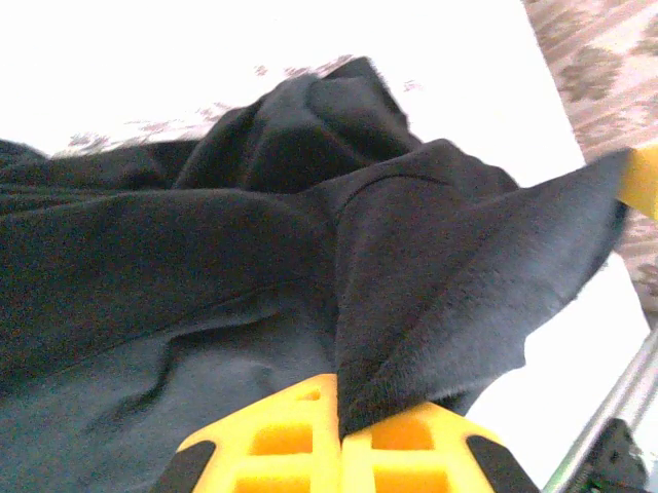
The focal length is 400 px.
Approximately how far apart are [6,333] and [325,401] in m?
0.12

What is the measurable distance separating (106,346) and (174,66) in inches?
6.45

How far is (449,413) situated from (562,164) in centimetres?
47.2

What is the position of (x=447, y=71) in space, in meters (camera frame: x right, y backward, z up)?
(0.108, -0.373, 0.165)

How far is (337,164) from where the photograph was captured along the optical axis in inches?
8.01

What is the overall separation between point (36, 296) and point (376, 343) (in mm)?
124

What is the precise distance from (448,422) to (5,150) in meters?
0.21

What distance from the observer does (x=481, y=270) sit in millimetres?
92

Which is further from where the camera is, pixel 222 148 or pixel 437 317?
pixel 222 148

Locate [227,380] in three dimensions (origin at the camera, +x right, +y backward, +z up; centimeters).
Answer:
(-4.3, -16.3, -5.5)

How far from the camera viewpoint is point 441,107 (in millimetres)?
357

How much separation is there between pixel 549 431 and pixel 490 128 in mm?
283

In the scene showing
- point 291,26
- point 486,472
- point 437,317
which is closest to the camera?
point 486,472

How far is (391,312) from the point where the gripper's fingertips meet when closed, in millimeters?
22

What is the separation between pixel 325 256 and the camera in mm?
176

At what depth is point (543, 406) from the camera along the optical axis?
347mm

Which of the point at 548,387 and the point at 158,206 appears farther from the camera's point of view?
the point at 548,387

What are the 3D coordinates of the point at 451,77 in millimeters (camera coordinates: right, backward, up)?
(112, -375, 160)

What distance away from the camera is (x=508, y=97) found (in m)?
0.42

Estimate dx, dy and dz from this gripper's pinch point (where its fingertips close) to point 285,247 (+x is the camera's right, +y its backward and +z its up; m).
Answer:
(-0.022, -0.081, 0.034)

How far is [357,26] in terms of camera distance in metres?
0.32

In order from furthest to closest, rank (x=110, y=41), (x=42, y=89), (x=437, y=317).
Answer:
(x=110, y=41)
(x=42, y=89)
(x=437, y=317)

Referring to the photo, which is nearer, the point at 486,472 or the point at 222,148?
the point at 486,472

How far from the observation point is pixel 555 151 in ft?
1.49

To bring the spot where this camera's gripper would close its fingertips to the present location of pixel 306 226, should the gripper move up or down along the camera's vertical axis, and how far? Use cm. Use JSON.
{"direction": "up", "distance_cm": 4.3}

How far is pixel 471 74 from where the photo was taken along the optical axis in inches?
15.47

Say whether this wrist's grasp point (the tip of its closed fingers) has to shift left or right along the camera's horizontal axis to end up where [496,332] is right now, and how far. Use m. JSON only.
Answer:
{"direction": "right", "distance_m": 0.034}
